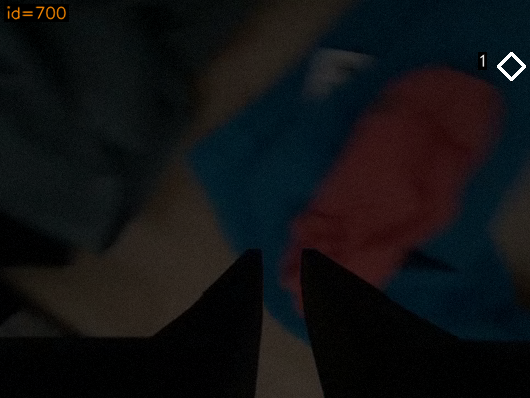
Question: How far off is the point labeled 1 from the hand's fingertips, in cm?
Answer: 14.4

